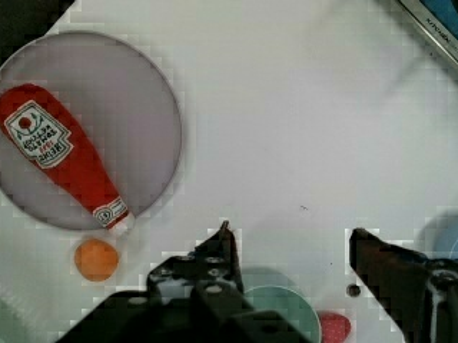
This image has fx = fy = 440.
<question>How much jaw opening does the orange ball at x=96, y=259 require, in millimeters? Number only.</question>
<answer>53</answer>
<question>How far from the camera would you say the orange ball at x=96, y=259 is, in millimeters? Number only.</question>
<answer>539</answer>
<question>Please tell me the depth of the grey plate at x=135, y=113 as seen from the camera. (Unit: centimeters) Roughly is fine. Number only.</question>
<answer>54</answer>
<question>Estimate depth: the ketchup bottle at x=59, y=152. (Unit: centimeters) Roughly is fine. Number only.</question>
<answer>50</answer>
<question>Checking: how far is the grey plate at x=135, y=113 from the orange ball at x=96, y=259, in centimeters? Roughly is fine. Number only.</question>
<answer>18</answer>
